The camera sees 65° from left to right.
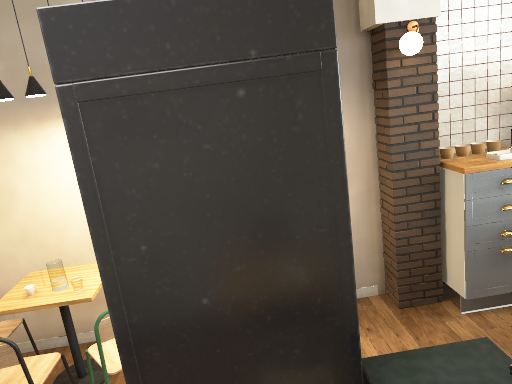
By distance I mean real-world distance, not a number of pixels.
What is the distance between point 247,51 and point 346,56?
2.381 metres

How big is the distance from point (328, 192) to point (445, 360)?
640 mm

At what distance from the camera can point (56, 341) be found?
10.847 feet

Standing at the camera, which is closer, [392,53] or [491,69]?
[392,53]

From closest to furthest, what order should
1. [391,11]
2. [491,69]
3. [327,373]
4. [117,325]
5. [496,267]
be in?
[117,325]
[327,373]
[391,11]
[496,267]
[491,69]

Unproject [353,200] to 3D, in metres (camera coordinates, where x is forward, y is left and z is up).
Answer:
(3.264, -0.791, -0.069)

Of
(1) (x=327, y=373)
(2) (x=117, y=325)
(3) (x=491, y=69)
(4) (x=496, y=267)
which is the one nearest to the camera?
(2) (x=117, y=325)

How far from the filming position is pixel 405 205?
3.020 meters

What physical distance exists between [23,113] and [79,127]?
247.0cm

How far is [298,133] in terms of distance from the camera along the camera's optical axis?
0.895 metres

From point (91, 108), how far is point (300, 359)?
0.778 metres

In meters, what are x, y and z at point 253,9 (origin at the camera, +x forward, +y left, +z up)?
(0.828, 0.005, 0.376)

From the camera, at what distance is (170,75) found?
0.843 m

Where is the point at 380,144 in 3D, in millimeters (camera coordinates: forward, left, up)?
(3078, -953, 363)

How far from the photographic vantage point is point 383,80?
9.411 ft

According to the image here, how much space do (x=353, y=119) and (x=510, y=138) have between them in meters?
1.322

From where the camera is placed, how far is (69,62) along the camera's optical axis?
32.31 inches

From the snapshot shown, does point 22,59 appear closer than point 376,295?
Yes

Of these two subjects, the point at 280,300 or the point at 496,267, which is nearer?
the point at 280,300

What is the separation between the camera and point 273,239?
946mm

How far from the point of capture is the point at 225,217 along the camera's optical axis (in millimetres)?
924

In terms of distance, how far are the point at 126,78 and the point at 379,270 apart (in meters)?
3.043

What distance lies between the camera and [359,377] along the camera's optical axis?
1049 mm
